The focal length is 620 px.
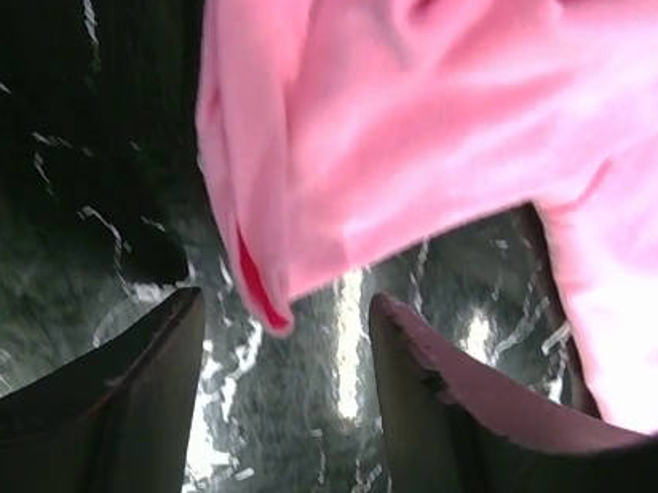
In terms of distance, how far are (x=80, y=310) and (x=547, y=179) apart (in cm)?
12.4

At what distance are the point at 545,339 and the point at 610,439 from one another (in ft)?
0.581

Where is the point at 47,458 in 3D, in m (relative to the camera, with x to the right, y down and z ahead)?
(-0.026, 0.020, 0.057)

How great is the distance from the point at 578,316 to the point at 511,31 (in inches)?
5.19

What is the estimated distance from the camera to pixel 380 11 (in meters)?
0.116

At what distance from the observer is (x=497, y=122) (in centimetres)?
14.4

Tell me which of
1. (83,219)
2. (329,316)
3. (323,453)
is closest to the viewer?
(83,219)

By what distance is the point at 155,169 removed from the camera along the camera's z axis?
13.3cm

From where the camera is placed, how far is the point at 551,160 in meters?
0.166

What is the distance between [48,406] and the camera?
0.077m

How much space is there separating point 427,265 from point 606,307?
0.077 m

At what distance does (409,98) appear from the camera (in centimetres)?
13.1

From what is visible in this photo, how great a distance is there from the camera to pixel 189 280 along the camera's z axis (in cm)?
15.2

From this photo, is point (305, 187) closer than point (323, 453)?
Yes

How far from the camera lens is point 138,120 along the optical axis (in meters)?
0.125

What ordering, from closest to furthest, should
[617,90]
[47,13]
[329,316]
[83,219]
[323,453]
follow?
[47,13] < [83,219] < [617,90] < [329,316] < [323,453]

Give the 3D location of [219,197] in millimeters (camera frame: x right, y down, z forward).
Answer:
(-24, -11, 137)

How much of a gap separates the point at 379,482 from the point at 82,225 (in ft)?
0.545

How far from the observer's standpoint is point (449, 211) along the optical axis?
0.162 meters

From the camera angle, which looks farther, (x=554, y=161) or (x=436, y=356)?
(x=554, y=161)

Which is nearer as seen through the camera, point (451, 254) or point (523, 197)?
point (523, 197)

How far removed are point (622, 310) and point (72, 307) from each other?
7.27 inches

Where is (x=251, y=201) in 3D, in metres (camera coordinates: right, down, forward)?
(-0.017, -0.010, 0.133)
